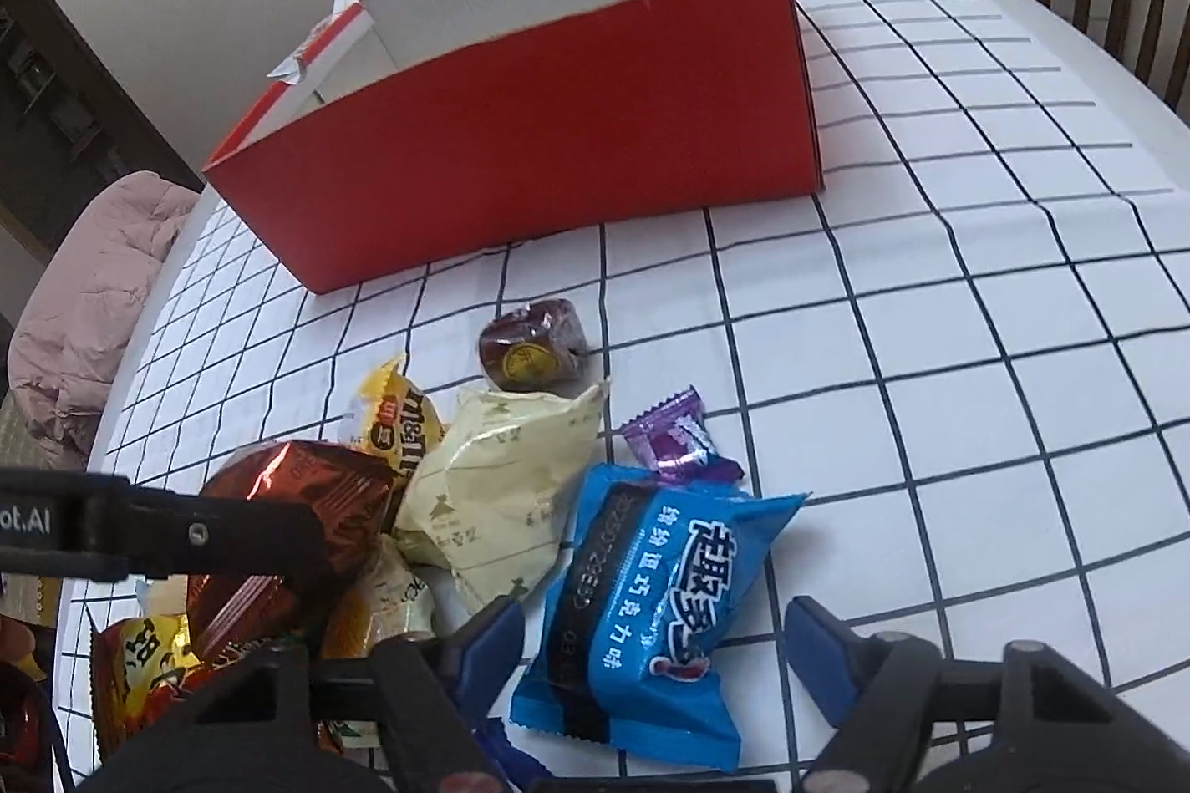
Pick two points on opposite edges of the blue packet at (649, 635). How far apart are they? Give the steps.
True size ≈ 7.6 cm
Opposite edges: (620, 751), (688, 482)
Size in the image = √((688 - 620)² + (751 - 482)²) = 277 px
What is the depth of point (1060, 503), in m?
0.17
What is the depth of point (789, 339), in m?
0.22
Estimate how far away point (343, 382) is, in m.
0.28
